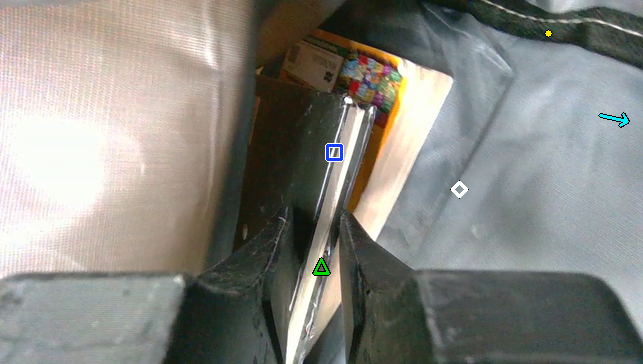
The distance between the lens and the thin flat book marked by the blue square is 0.12 metres.
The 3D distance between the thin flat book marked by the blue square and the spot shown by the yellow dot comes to 0.10 metres.
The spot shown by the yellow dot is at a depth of 0.13 metres.
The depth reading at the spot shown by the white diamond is 0.16 metres.
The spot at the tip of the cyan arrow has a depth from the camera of 0.11 metres.
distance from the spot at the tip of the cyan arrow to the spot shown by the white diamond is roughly 0.07 metres
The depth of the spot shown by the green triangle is 0.14 metres.
